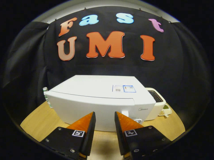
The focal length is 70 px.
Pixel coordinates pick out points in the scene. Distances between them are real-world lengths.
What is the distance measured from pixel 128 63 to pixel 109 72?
0.19 meters

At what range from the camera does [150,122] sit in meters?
0.30

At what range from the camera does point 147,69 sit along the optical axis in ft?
1.93

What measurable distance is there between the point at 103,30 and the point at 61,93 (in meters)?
0.66

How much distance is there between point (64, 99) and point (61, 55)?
0.71m

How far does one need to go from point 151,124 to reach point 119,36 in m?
0.78

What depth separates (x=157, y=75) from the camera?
589mm

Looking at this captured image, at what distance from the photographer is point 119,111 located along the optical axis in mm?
187

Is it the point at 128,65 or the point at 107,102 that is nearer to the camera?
the point at 107,102

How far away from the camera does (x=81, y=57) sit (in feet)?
2.09

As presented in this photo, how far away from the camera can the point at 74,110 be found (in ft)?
0.68

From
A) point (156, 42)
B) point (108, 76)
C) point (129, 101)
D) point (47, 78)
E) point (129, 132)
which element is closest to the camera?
point (129, 132)

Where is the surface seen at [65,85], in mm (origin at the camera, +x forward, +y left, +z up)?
(281, 180, -26)

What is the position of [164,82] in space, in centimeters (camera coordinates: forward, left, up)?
(59.6, -60.8, -2.5)

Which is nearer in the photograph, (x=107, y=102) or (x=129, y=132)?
(x=129, y=132)

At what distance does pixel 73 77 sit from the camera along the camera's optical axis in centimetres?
39.8

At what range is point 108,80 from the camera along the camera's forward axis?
33.5 cm

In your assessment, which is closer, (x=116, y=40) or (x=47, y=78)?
(x=116, y=40)

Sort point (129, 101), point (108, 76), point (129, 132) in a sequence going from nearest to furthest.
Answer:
1. point (129, 132)
2. point (129, 101)
3. point (108, 76)

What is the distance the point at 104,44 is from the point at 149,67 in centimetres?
45.7

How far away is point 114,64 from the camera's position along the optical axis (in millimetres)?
619

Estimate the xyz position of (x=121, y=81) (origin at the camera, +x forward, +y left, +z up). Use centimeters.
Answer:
(32.1, -6.3, -1.1)

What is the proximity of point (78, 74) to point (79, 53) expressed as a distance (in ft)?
0.80
